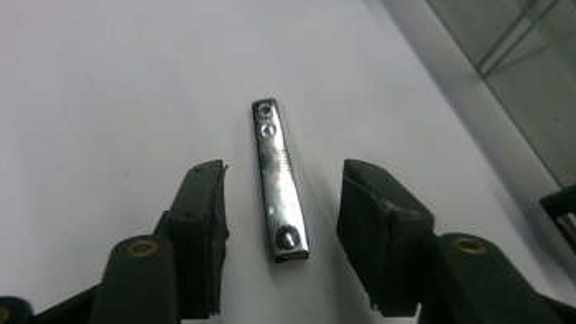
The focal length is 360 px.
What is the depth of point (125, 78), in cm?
13.7
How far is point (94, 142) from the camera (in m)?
0.13
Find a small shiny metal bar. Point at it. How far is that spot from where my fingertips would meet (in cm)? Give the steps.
Where the fingertips would meet: at (286, 218), depth ≈ 11.2 cm
Small shiny metal bar: at (288, 242), depth ≈ 11.0 cm
Forward = object depth − fingertip depth = 11.0 − 11.2 = -0.2 cm
Right of the fingertips ≈ 0.1 cm
Down from the fingertips ≈ 0.7 cm
Total distance = √(forward² + right² + down²) = √((-0.2)² + 0.1² + 0.7²) = 0.7 cm
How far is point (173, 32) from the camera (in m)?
0.14
